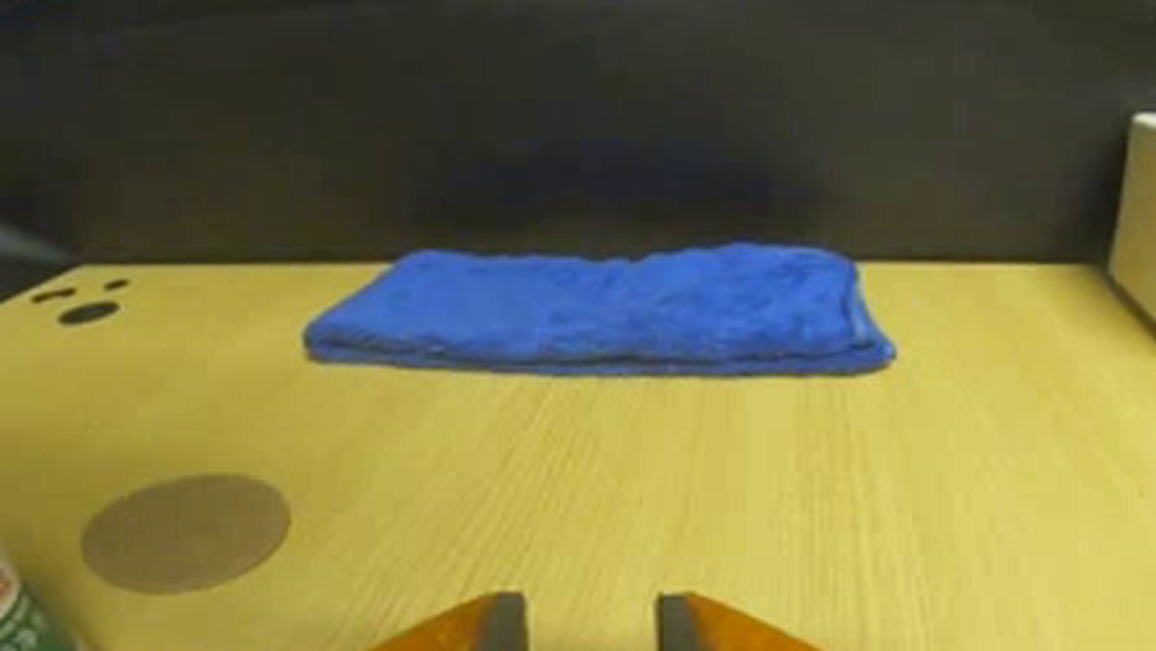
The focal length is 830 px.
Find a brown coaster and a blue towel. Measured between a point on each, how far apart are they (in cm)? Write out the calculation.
Brown coaster: pixel (182, 535), depth ≈ 35.9 cm
Blue towel: pixel (724, 307), depth ≈ 54.3 cm
Difference across the image ≈ 31.6 cm
Depth difference = 54.3 − 35.9 = 18.4 cm
Straight-line distance = √(difference across the image² + depth difference²) = √(31.6² + 18.4²) = 36.6 cm
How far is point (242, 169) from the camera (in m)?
0.68
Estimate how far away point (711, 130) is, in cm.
60.8
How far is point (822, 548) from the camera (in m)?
0.33
